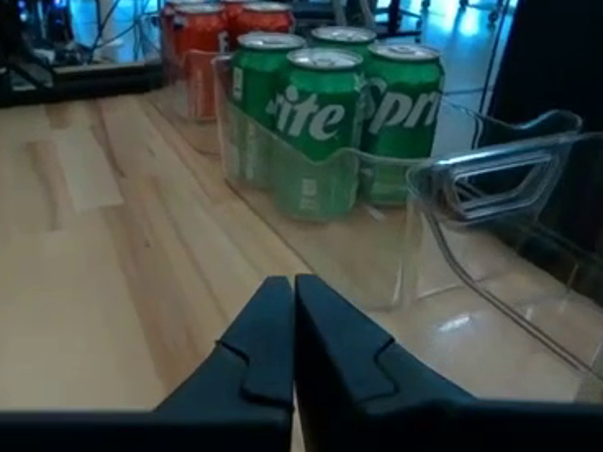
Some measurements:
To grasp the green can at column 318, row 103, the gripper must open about 2.4 inches.
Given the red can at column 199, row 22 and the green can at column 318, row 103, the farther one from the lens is the red can.
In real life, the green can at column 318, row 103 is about 5.0 inches long.
